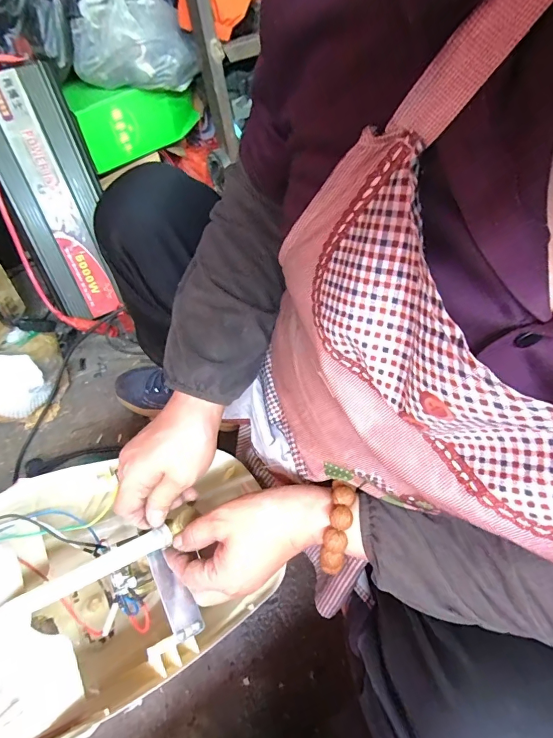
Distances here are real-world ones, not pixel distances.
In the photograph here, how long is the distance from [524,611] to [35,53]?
1084 millimetres

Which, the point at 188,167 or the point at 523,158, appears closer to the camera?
the point at 523,158

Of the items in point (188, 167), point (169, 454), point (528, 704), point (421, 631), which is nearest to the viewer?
point (528, 704)

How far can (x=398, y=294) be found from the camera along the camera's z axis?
19.9 cm

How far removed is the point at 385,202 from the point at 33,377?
79.0 cm

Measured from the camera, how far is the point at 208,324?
0.375m

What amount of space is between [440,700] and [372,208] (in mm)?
295

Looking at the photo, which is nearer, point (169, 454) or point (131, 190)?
point (169, 454)

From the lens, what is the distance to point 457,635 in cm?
27.8

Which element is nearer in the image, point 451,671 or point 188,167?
point 451,671

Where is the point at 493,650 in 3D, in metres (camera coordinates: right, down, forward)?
(0.143, 0.187, 0.266)

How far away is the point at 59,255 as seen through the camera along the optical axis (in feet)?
2.573

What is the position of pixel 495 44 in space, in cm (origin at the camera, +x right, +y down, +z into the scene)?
(7.5, -11.2, 14.9)

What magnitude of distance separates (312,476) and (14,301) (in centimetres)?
78.9

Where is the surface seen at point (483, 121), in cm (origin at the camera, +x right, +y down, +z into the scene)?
(7.6, -9.1, 15.7)

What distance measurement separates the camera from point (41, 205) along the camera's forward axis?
76.1 cm

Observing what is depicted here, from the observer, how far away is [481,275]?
7.29 inches

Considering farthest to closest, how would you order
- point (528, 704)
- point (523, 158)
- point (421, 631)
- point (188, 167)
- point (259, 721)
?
point (188, 167)
point (259, 721)
point (421, 631)
point (528, 704)
point (523, 158)

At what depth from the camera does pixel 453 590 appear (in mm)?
274

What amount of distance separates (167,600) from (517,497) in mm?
314

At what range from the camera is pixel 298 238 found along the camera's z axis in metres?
0.247

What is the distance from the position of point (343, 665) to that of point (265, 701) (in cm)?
13.2

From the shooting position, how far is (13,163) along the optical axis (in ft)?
2.360
